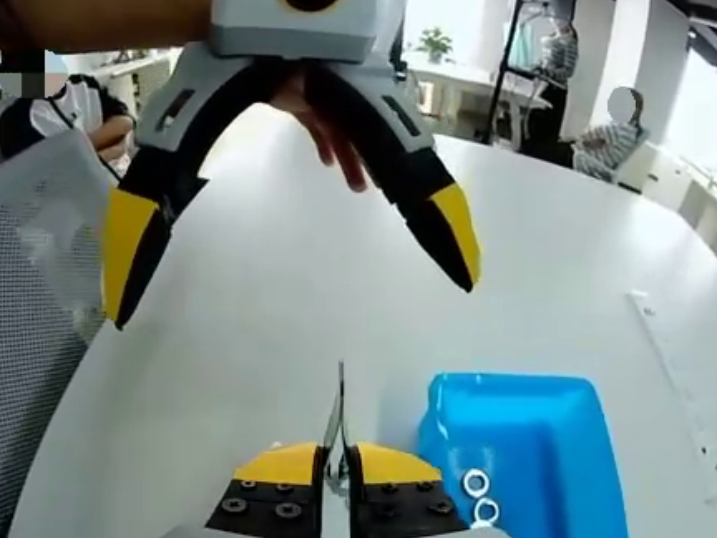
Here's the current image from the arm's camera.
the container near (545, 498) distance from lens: 173 mm
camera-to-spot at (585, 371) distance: 264 mm
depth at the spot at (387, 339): 272 mm
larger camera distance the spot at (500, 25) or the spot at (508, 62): the spot at (500, 25)
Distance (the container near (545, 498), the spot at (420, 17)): 3578 mm
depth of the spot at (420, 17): 2657 mm
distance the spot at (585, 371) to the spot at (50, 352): 471 mm
